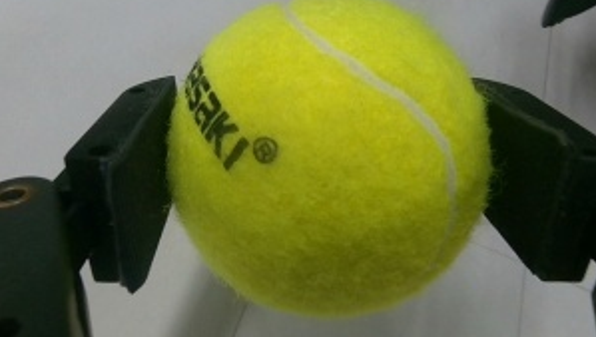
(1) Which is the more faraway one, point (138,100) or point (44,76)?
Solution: point (44,76)
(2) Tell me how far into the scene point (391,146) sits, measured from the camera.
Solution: 67 mm
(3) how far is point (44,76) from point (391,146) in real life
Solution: 152 mm
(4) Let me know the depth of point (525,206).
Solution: 85 mm
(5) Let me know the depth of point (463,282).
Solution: 160 mm
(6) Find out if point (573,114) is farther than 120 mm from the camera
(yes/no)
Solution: yes
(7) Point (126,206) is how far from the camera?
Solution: 78 mm
